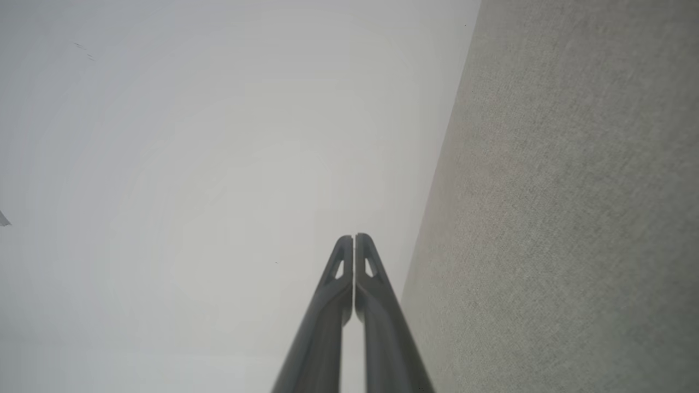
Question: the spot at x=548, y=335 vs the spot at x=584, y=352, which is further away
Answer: The spot at x=548, y=335.

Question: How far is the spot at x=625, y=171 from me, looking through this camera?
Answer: 125 mm.

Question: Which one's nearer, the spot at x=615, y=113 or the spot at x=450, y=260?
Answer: The spot at x=615, y=113.

